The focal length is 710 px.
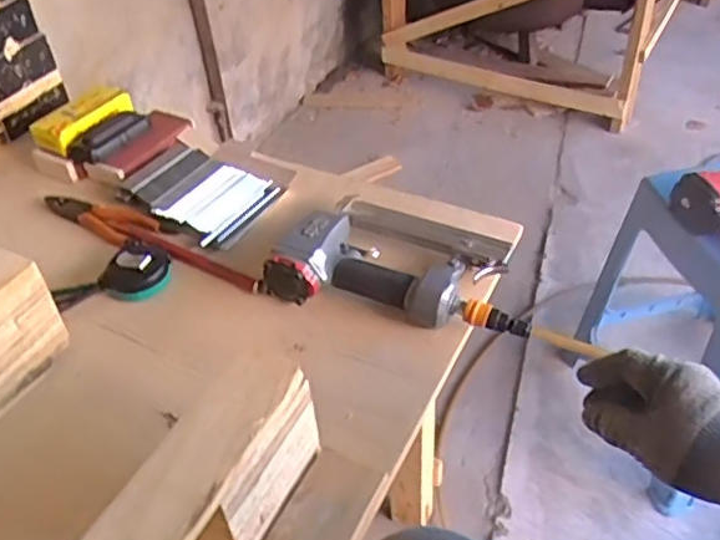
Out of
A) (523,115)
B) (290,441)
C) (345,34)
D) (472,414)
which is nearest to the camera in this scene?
(290,441)

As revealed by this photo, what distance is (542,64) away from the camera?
1965 mm

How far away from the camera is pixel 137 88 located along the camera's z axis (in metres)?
1.536

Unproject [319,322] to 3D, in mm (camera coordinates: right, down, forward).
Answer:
(-41, 54, 733)

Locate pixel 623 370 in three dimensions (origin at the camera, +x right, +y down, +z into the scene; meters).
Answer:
(0.197, 0.075, 0.529)

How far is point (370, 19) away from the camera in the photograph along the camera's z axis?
6.696 feet

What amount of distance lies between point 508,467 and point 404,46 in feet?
4.055

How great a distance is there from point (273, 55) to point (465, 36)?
1.967 feet

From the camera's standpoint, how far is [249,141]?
6.239 ft

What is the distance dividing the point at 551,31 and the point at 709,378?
1703mm

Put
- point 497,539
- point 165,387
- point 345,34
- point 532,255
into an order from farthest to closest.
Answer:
point 345,34
point 532,255
point 497,539
point 165,387

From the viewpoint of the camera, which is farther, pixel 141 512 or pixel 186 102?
pixel 186 102

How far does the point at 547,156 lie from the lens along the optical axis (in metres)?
1.775

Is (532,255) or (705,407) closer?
(705,407)

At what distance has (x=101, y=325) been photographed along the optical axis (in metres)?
0.751

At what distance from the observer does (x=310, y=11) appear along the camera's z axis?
1.923 metres

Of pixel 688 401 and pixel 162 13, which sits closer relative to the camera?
pixel 688 401

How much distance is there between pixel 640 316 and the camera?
1.428 meters

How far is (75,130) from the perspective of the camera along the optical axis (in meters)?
0.916

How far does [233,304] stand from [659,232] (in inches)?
26.08

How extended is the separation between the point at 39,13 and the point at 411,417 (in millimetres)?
1100

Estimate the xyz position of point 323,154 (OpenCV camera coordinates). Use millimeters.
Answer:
(-104, -328, 2011)

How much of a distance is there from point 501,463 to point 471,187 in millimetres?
846
